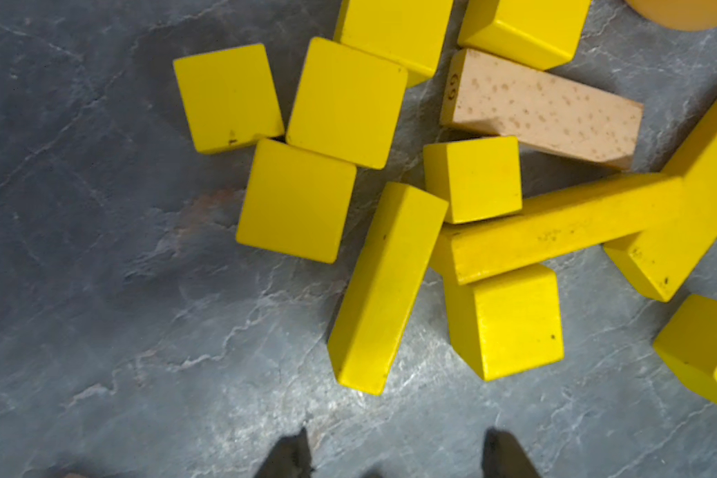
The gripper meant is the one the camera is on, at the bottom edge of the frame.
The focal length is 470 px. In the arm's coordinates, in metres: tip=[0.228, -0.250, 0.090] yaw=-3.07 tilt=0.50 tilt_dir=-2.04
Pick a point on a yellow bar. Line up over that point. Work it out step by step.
Yellow bar: at (580, 217)
Spot straight below the gripper: (344, 371)
Error right in the picture: about 0.080 m
Error up in the picture: about 0.041 m
Picture right, in the arm's axes = (cos(yaw), sin(yaw)) = (cos(-3.07), sin(-3.07)) = (-0.997, -0.072)
Picture up, in the arm's axes = (-sin(yaw), cos(yaw)) = (0.072, -0.997)
Move = error right * picture right + error up * picture up = 0.080 * (-0.997, -0.072) + 0.041 * (0.072, -0.997) = (-0.077, -0.047) m
Goal = tip + move = (0.228, -0.250) + (-0.077, -0.047) = (0.151, -0.297) m
Length of the move = sqrt((-0.077)^2 + (-0.047)^2) = 0.090 m
Lined up already (within 0.02 m)? 0.090 >= 0.02, so no
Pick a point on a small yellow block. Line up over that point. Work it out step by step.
Small yellow block: at (529, 4)
Spot straight below the gripper: (344, 371)
Error right in the picture: about 0.059 m
Error up in the picture: about 0.104 m
Picture right, in the arm's axes = (cos(yaw), sin(yaw)) = (cos(-3.07), sin(-3.07)) = (-0.997, -0.072)
Picture up, in the arm's axes = (-sin(yaw), cos(yaw)) = (0.072, -0.997)
Move = error right * picture right + error up * picture up = 0.059 * (-0.997, -0.072) + 0.104 * (0.072, -0.997) = (-0.051, -0.108) m
Goal = tip + move = (0.228, -0.250) + (-0.051, -0.108) = (0.177, -0.358) m
Length of the move = sqrt((-0.051)^2 + (-0.108)^2) = 0.119 m
Lined up already (within 0.02 m)? 0.119 >= 0.02, so no
